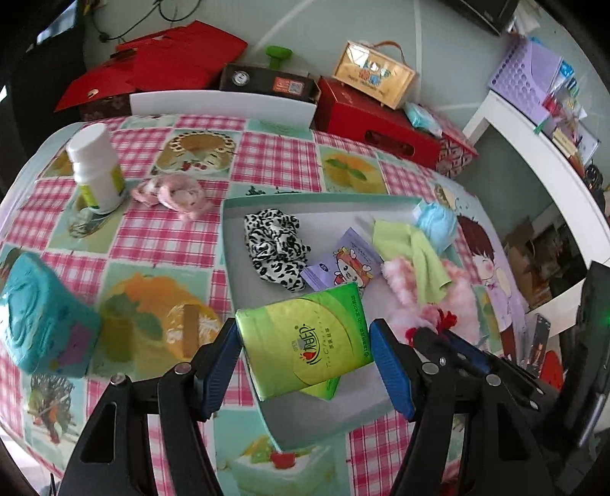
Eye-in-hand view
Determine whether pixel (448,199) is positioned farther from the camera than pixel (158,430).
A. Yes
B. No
A.
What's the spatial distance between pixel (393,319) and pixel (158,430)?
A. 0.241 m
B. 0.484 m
A.
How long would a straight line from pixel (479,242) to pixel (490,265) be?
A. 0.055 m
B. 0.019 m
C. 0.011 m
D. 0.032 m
A.
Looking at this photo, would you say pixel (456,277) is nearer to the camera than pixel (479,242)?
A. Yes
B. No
A.
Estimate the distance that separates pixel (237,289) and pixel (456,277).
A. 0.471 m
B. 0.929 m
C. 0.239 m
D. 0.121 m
C.
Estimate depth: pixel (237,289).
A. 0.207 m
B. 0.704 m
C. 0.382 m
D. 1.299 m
A.
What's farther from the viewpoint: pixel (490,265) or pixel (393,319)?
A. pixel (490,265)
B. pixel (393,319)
A.
